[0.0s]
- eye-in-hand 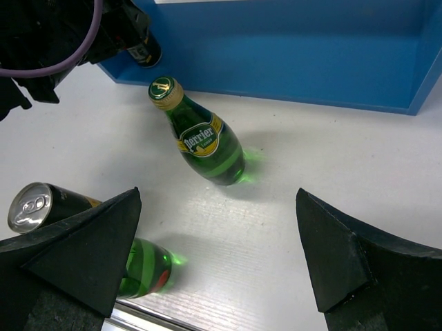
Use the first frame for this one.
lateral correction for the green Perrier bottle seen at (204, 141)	Left.
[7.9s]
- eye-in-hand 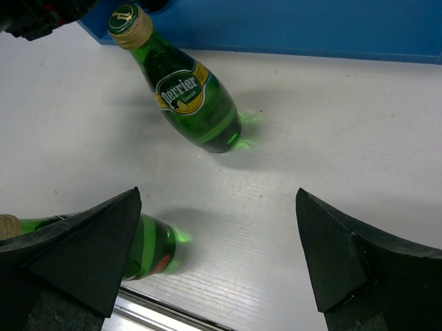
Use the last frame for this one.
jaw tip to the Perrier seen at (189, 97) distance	113 millimeters.
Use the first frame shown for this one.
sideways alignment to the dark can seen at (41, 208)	Left: 183 millimeters.
